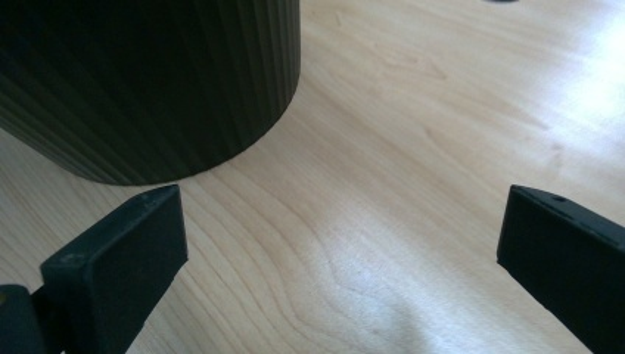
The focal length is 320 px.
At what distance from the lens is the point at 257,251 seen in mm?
168

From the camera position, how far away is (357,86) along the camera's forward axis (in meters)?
0.23

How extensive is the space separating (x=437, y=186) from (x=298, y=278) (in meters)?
0.09

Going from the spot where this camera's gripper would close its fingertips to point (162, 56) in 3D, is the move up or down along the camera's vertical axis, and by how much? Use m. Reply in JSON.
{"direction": "up", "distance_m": 0.056}

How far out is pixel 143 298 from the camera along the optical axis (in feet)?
0.23

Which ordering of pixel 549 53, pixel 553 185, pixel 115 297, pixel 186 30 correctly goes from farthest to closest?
pixel 549 53
pixel 553 185
pixel 186 30
pixel 115 297

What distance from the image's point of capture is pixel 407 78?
22.9cm

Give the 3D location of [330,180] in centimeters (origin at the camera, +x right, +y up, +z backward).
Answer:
(1.1, -0.2, -18.8)

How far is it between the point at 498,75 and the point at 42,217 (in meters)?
0.31

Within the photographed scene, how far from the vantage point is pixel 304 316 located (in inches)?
5.95

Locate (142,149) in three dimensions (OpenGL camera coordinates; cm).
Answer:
(-8.8, 1.4, -16.5)

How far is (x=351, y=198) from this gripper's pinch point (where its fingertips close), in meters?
0.07

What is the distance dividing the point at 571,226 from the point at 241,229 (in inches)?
5.64

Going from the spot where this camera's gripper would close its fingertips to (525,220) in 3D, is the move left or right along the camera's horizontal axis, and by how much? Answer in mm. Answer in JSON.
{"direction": "right", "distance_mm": 47}

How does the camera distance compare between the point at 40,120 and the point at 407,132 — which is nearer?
the point at 40,120

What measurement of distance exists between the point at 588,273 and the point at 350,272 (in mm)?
104

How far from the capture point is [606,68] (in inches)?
8.82

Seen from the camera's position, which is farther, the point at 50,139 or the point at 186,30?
the point at 50,139

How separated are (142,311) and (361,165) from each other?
0.473ft

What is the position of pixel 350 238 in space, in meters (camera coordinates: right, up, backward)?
(0.020, -0.033, -0.169)

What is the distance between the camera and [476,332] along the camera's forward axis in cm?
14.4

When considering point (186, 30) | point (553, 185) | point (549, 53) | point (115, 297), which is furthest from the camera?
point (549, 53)

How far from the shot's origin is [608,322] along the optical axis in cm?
6.5

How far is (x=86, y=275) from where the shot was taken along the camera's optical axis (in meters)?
0.05

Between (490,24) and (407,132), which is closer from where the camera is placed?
(407,132)

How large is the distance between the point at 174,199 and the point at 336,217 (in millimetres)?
106

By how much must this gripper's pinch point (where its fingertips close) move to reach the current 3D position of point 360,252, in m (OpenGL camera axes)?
(0.016, -0.033, -0.052)
